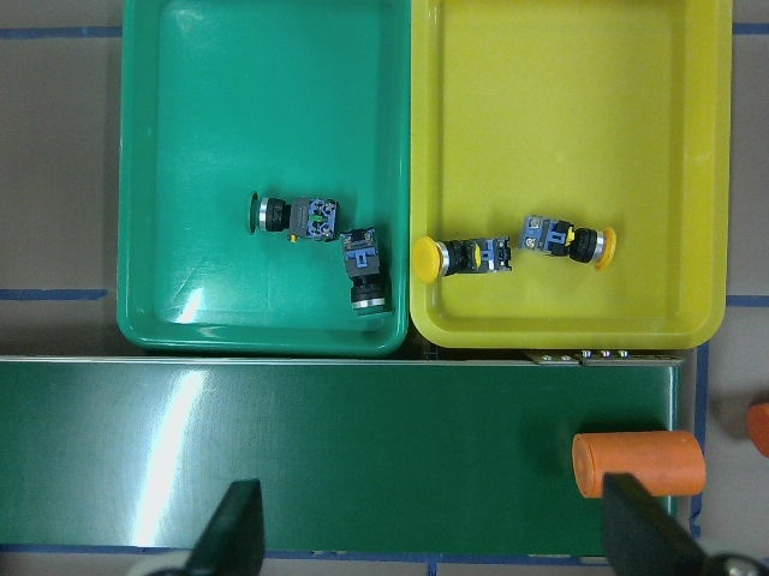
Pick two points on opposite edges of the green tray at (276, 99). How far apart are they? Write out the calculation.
Actual size ≈ 24.8 cm
Edges: (120, 174), (407, 178)
Size in the image = √((407 − 120)² + (178 − 174)²) = 287 px
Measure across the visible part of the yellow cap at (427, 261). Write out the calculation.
Actual size ≈ 3.7 cm
Edges: (427, 237), (427, 282)
Size in the image = 282 − 237 = 45 px
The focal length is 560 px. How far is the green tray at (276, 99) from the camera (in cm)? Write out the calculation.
Distance from the camera = focal length × actual size ÷ size in the image = 560 × 24.8 ÷ 287 = 48.4 cm
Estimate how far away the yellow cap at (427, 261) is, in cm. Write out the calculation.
Distance from the camera = focal length × actual size ÷ size in the image = 560 × 3.7 ÷ 45 = 46.0 cm
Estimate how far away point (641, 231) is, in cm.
49.3
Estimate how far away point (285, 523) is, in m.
0.442
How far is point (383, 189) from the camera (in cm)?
49.8
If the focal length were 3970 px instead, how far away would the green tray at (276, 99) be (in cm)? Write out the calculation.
Distance from the camera = focal length × actual size ÷ size in the image = 3970 × 24.8 ÷ 287 = 343.1 cm
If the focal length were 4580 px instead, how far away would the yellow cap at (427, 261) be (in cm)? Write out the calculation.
Distance from the camera = focal length × actual size ÷ size in the image = 4580 × 3.7 ÷ 45 = 376.6 cm
